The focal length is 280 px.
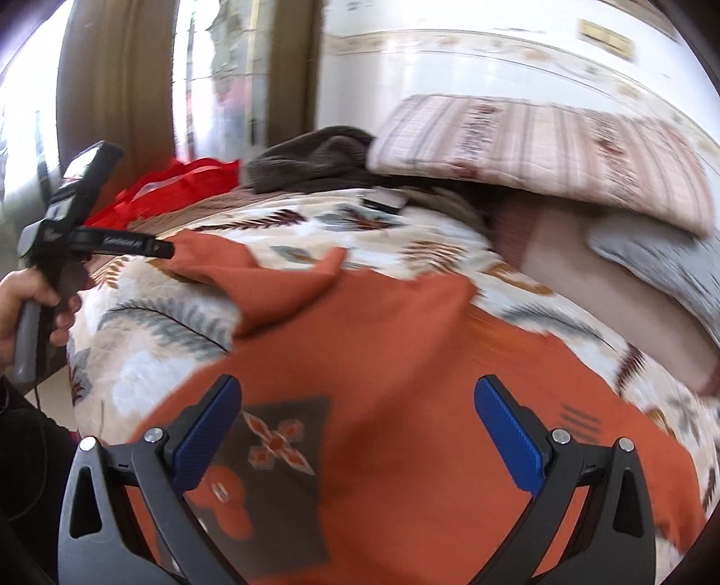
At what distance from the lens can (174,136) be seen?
0.595 m

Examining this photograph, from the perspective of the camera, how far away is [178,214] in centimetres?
49.9

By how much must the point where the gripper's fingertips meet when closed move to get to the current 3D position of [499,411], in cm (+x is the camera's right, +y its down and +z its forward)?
(5.1, 0.5, -4.4)

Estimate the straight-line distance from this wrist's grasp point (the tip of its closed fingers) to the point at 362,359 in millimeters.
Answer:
136

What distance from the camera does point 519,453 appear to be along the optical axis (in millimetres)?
66

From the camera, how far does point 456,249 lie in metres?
0.486

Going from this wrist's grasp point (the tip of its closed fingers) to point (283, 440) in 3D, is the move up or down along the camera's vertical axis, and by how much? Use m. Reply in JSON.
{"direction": "down", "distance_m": 0.078}

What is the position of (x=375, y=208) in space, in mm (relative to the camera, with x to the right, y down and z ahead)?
(40, -184, 558)

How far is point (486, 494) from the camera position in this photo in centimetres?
16.9

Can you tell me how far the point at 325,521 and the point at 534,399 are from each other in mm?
243

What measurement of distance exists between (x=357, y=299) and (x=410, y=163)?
304 millimetres

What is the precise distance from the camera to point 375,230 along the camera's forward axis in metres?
0.485

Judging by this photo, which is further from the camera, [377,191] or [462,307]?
[377,191]

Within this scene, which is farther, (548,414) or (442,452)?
(548,414)

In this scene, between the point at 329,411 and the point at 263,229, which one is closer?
the point at 329,411

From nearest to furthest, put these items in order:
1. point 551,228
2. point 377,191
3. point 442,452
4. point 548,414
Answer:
point 442,452 < point 548,414 < point 551,228 < point 377,191

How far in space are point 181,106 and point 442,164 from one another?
2.691ft

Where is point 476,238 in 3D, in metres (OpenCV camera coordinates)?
(0.250, -0.121, 0.532)

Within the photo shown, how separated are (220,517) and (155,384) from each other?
0.155m

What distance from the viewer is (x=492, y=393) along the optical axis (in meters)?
0.093

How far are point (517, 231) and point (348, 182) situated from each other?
1.297 ft

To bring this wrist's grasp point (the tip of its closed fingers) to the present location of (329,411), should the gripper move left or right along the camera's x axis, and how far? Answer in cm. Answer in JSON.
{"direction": "left", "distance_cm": 2.4}

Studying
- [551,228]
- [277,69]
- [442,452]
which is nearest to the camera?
[442,452]

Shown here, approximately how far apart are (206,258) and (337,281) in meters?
0.192

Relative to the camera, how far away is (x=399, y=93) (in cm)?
86.3

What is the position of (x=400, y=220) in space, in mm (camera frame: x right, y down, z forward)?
(86, -152, 531)

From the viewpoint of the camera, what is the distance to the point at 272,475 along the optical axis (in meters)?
0.167
